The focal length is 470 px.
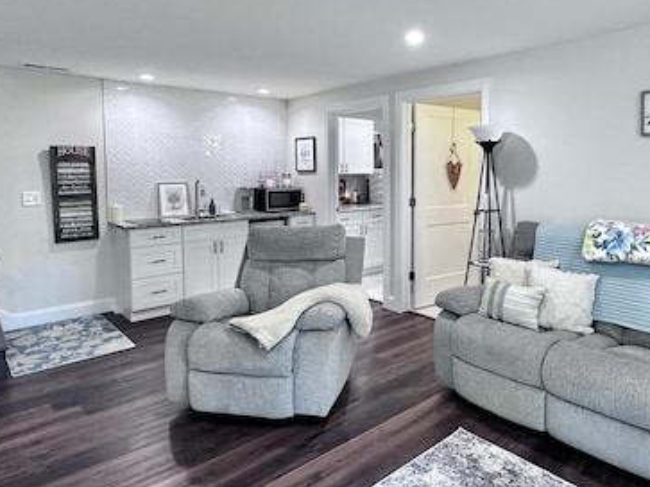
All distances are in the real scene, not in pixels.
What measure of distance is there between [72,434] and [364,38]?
292 cm

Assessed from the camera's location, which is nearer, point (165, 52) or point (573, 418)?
point (573, 418)

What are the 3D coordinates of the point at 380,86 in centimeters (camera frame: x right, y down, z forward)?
(58, -158, 458)

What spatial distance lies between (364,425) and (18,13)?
3.10 m

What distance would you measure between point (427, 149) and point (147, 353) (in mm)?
2999

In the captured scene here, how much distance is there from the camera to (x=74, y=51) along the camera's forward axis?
3.84 m

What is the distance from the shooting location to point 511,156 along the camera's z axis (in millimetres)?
3562

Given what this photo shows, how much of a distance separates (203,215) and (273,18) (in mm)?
3106

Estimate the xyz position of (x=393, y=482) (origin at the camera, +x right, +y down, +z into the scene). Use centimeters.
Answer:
(33, 106, 225)

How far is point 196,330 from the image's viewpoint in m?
2.97

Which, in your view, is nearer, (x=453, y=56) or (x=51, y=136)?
(x=453, y=56)

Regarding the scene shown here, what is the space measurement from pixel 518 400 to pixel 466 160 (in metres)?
3.07

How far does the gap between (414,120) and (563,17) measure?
1.98 m

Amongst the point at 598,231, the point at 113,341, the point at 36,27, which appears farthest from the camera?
the point at 113,341

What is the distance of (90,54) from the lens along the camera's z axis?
12.9 ft

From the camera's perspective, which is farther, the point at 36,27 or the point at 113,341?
the point at 113,341

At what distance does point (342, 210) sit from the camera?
19.1 feet

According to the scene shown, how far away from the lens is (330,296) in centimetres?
287

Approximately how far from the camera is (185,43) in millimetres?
3497

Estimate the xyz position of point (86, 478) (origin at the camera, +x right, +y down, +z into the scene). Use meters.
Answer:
(-1.05, 1.06, 2.55)

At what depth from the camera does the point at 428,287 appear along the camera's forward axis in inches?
191

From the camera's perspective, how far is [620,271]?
8.59ft

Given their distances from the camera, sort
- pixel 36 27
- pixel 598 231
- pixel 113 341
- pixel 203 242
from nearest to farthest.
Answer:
pixel 598 231
pixel 36 27
pixel 113 341
pixel 203 242
